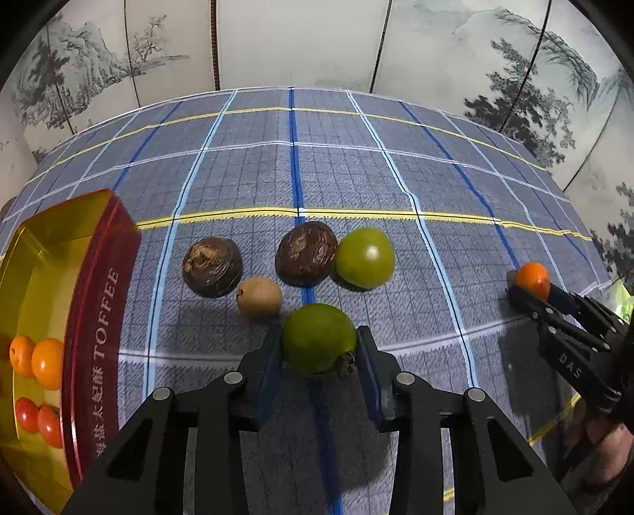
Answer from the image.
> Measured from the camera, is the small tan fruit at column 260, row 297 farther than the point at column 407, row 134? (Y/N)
N
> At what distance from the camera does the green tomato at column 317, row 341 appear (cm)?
10.2 cm
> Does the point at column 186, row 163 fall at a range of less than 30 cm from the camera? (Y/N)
Y
